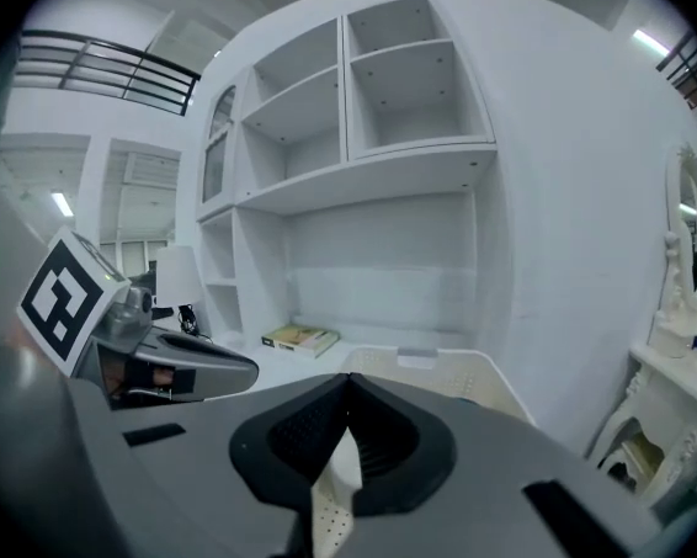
what's the real distance point (329, 189) to the basket at (478, 372)
Give it in inches. -> Roughly 21.3 inches.
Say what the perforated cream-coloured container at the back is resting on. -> The perforated container is on the white desk.
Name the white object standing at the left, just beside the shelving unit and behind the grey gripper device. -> A table lamp
distance point (468, 388) and point (414, 128)
Give it in inches. -> Around 28.4 inches.
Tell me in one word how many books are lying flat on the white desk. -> One
Camera-to-point (455, 245) range (inches)? -> It's about 19.8 inches away.
How far does the camera sit from the basket at (478, 372) (inches)? -> I'd estimate 10.5 inches.
